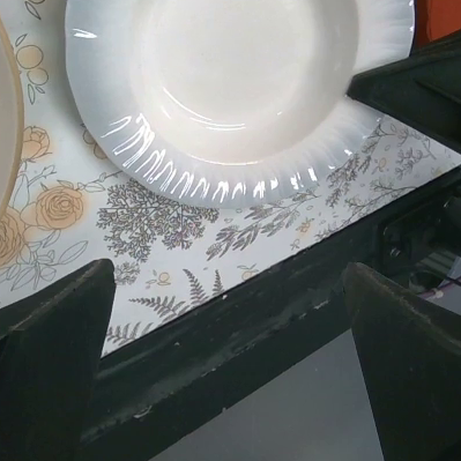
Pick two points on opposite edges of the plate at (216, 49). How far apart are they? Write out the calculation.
Real span ≈ 15.6 cm
Edge pixels: (68, 72), (357, 72)
Apparent span = 357 − 68 = 289 px
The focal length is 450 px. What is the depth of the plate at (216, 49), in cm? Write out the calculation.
Distance = focal length × real span / apparent span = 450 × 15.6 / 289 = 24.3 cm
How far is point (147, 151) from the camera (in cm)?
25.6
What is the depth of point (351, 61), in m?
0.26
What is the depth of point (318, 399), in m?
0.48
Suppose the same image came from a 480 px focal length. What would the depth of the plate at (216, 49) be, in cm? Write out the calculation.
Distance = focal length × real span / apparent span = 480 × 15.6 / 289 = 25.9 cm
